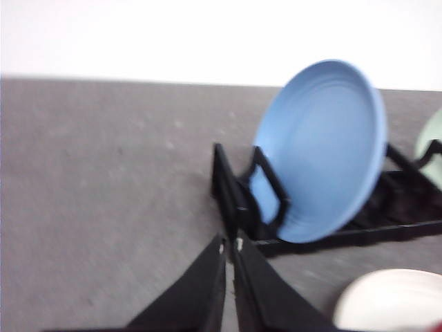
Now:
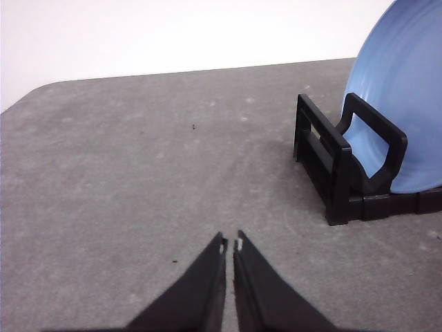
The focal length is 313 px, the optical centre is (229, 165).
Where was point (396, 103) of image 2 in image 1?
[293, 158]
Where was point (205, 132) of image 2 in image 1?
[131, 158]
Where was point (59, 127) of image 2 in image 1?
out of view
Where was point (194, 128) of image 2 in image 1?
[121, 152]
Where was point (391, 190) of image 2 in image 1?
[279, 237]
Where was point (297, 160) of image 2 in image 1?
[213, 197]
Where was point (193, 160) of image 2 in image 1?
[117, 190]
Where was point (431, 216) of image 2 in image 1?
[308, 256]
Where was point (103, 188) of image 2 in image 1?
[22, 219]
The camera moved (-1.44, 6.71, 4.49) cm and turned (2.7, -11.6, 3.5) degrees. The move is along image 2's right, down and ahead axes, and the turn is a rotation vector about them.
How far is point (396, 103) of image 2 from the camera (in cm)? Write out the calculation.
Match in image 1: (293, 158)
Lens distortion: small
Without the rotation = (293, 158) rotated by (-2.7, 11.6, -3.5) degrees = (363, 167)
Disparity in y = 167 - 103 = 64 px
Pixels from centre = 167 - 165 = 2 px
Depth = (focal length · move down - pixels from centre · move ahead) / disparity = (313 · 6.71 - 2 · 4.49) / 64 = (2100.23 - 8.98) / 64 = 2091.25 / 64 = 32.7 cm
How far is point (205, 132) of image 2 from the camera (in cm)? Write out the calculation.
Match in image 1: (131, 158)
Lens distortion: small
Without the rotation = (131, 158) rotated by (-2.7, 11.6, -3.5) degrees = (197, 177)
Disparity in y = 177 - 132 = 45 px
Pixels from centre = 177 - 165 = 12 px
Depth = (focal length · move down - pixels from centre · move ahead) / disparity = (313 · 6.71 - 12 · 4.49) / 45 = (2100.23 - 53.88) / 45 = 2046.35 / 45 = 45.5 cm
